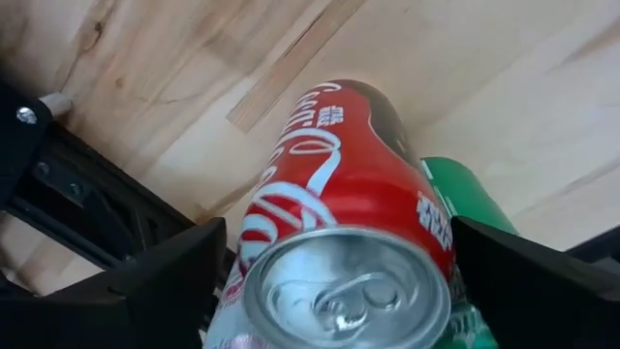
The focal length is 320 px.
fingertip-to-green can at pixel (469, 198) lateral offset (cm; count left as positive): -6
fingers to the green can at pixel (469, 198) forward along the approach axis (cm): 4
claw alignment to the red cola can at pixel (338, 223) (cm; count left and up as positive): [+0, +2]
